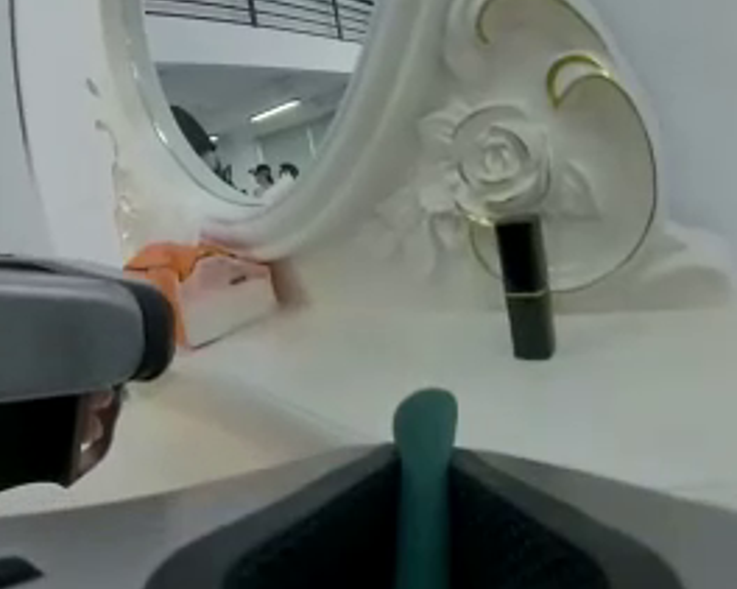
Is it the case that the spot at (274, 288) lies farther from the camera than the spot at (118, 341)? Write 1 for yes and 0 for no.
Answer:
1
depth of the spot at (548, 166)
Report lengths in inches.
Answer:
7.7 inches
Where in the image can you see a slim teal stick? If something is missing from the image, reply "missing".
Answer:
(425, 512)
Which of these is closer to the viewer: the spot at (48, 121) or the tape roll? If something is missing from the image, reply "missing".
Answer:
missing
